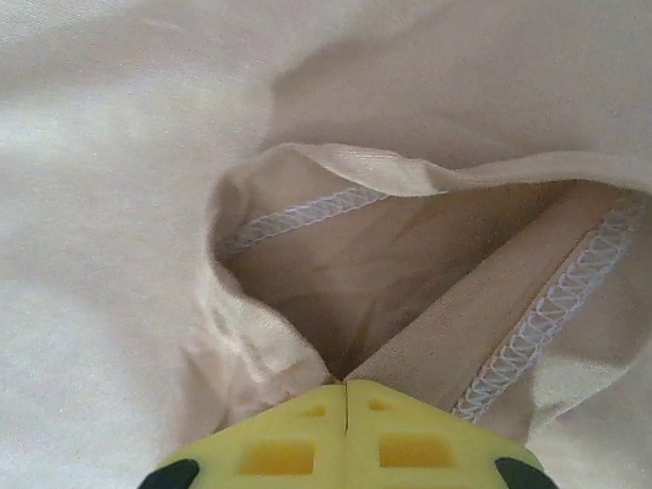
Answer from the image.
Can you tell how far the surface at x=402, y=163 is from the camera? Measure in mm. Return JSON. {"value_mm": 95}
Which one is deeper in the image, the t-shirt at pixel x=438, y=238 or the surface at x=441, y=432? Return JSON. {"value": "t-shirt at pixel x=438, y=238"}
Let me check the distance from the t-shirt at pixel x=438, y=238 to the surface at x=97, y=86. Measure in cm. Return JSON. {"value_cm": 8.4}
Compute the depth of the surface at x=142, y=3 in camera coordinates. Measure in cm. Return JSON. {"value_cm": 10.2}
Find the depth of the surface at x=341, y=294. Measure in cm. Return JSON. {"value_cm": 11.1}
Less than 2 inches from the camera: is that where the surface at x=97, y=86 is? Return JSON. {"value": false}
